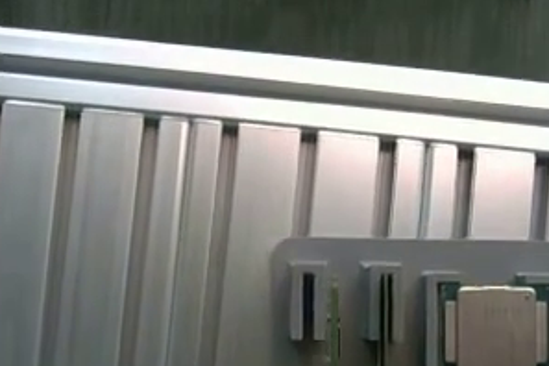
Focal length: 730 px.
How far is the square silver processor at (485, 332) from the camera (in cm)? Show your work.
True size ~ 3.9 cm
Opposite edges: (457, 332), (538, 332)
Size in pixels = 538 - 457 = 81 px
Distance = focal length * true size / size in pixels = 730 * 3.9 / 81 = 35.1 cm
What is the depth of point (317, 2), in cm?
123.1
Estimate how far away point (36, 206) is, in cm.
36.1
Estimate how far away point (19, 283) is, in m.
0.36
